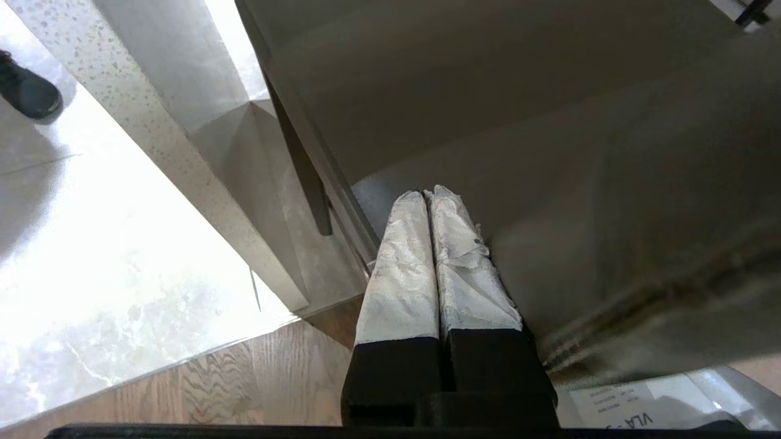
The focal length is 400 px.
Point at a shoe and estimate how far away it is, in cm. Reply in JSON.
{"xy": [24, 91], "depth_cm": 104.1}
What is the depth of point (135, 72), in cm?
25.4
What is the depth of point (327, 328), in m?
0.813
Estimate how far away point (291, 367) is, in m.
0.777
